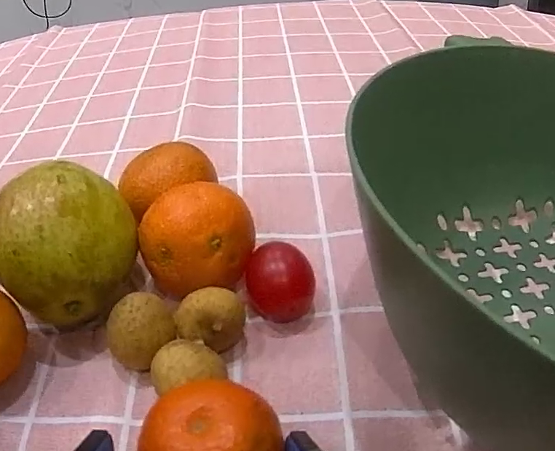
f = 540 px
Input: does the surface at column 467, row 410 sit closer to the lens than the surface at column 224, row 291 does
Output: yes
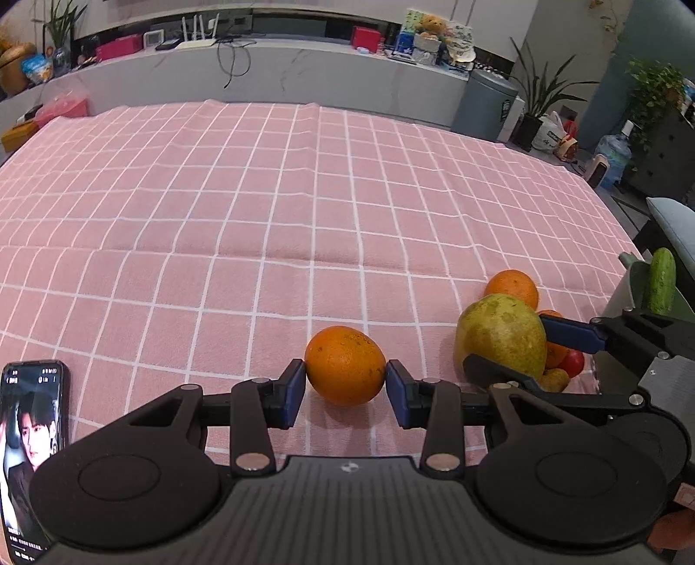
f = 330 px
Input: does the surface at column 281, row 370 sit closer to the lens than the surface at column 337, row 402 does
Output: no
